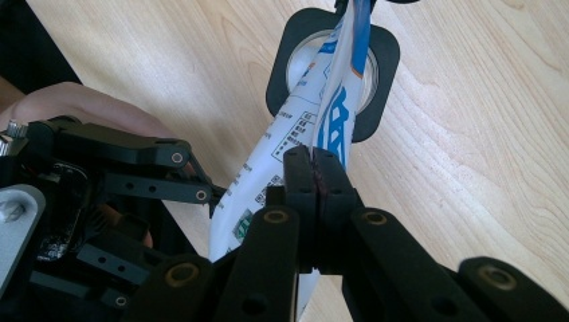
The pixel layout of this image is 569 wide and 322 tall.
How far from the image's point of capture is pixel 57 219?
13.2 cm

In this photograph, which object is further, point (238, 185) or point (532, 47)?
point (532, 47)

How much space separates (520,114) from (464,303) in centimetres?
28.5

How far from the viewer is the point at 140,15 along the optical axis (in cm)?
25.9

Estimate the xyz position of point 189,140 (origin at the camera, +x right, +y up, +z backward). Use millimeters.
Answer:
(-86, 19, -266)

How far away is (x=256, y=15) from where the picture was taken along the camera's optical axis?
0.257m

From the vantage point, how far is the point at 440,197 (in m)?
0.265

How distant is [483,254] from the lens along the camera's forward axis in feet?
0.902

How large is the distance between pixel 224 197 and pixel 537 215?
0.945ft

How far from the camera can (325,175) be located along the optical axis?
0.299 feet

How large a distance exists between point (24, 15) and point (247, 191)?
0.314 m

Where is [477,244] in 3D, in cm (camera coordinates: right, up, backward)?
(17.9, -7.8, -26.8)

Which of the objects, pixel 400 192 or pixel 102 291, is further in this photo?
pixel 400 192

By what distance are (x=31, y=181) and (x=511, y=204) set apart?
13.66 inches

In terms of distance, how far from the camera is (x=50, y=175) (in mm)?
126

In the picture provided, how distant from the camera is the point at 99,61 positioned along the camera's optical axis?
26.3 centimetres

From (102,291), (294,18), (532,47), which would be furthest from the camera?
(532,47)

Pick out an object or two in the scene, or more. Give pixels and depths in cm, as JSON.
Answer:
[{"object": "cup", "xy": [295, 61], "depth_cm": 18.2}]
